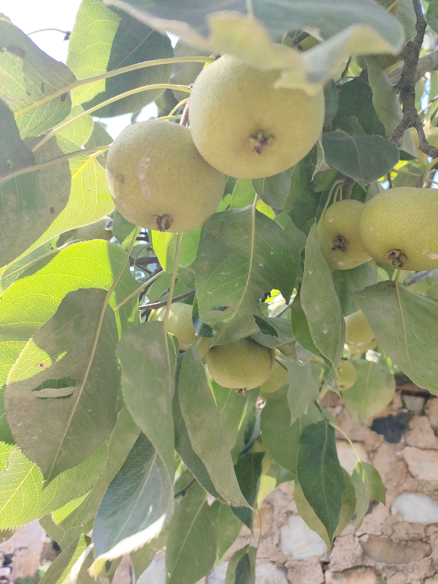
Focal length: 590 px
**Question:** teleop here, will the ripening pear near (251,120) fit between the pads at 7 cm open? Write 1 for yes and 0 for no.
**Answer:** 1

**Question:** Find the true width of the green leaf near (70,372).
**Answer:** approx. 6.2 cm

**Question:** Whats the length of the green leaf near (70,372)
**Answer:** approx. 11.2 cm

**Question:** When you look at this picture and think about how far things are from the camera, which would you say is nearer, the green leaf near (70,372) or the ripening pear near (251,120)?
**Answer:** the ripening pear

